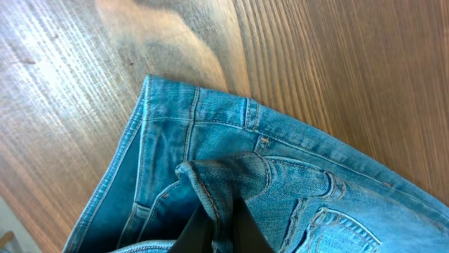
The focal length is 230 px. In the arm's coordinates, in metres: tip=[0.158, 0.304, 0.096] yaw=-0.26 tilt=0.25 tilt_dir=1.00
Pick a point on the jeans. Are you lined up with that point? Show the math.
Jeans: at (212, 150)
Spot straight below the gripper: (215, 142)
Offset right in the image ~ -0.001 m
Offset up in the image ~ -0.007 m
Image right, in the arm's axes = (cos(yaw), sin(yaw)) = (cos(-0.26), sin(-0.26)) = (0.966, -0.257)
Image up, in the arm's axes = (-sin(yaw), cos(yaw)) = (0.257, 0.966)
Move = offset right * image right + offset up * image up = -0.001 * (0.966, -0.257) + (-0.007) * (0.257, 0.966) = (-0.003, -0.007) m
Goal = tip + move = (0.158, 0.304) + (-0.003, -0.007) = (0.155, 0.297) m
Length of the move = sqrt((-0.003)**2 + (-0.007)**2) = 0.008 m
Lined up (within 0.02 m)? 0.008 < 0.02, so yes
